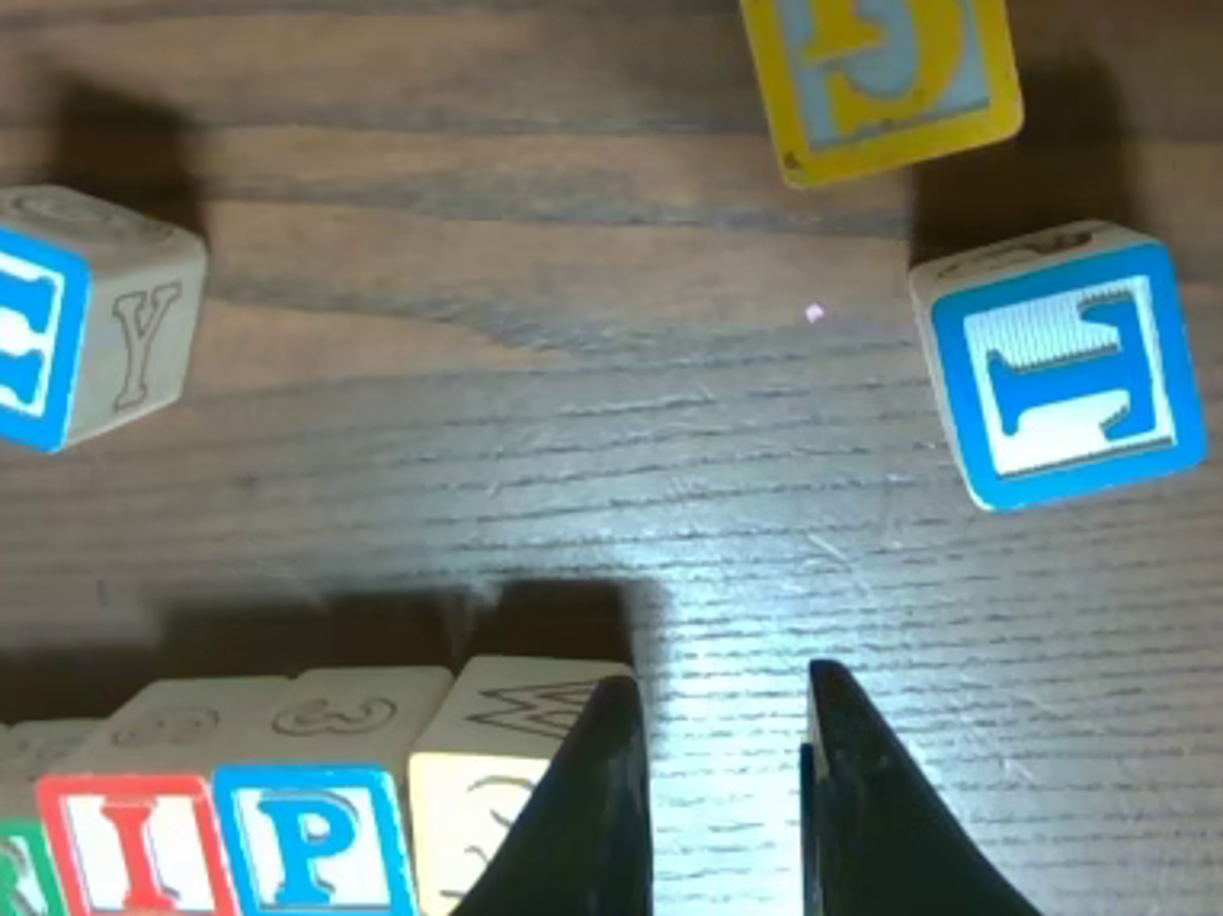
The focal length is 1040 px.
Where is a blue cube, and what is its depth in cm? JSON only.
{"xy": [1045, 309], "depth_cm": 12.9}
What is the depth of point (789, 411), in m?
0.167
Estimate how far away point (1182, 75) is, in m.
0.149
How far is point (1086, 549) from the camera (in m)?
0.167
